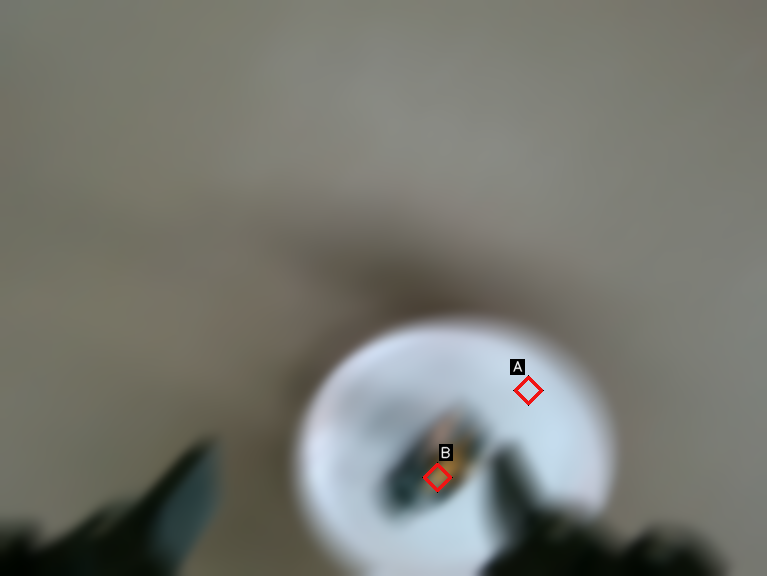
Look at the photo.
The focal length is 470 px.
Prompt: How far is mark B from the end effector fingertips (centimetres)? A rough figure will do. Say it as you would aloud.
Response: twelve centimetres

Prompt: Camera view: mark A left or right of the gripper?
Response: right

